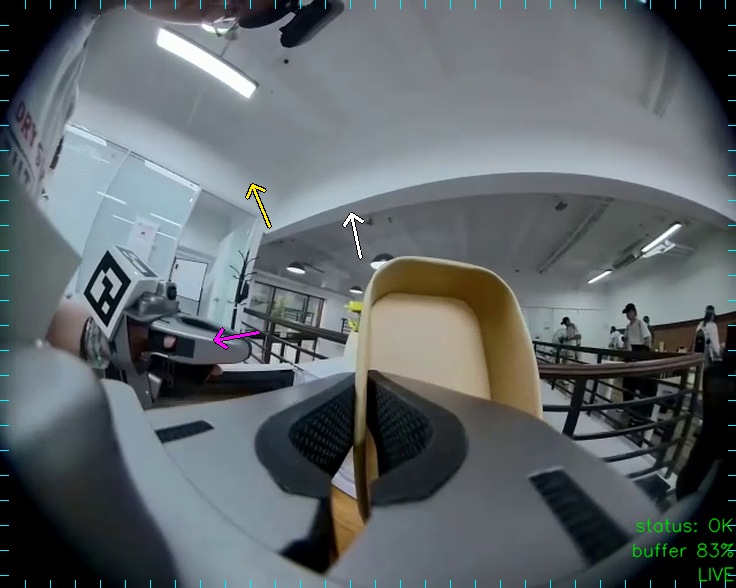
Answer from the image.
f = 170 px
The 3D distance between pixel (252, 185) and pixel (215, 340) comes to two hundred ninety-two centimetres.
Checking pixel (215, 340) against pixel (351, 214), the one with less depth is pixel (215, 340).
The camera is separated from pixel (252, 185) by two hundred two centimetres.
